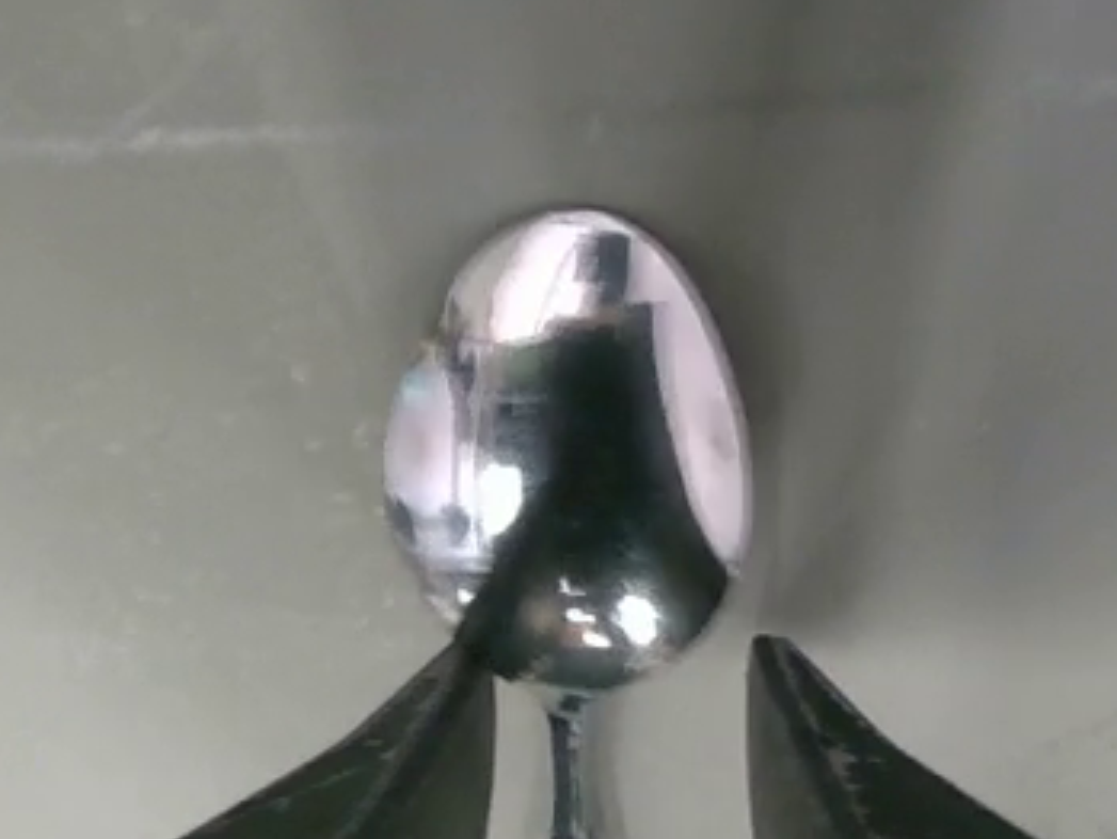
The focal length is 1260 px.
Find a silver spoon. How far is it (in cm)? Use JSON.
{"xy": [568, 446], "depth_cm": 11.4}
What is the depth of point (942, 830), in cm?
8.9
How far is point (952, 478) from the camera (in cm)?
12.9
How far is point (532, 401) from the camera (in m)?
0.112
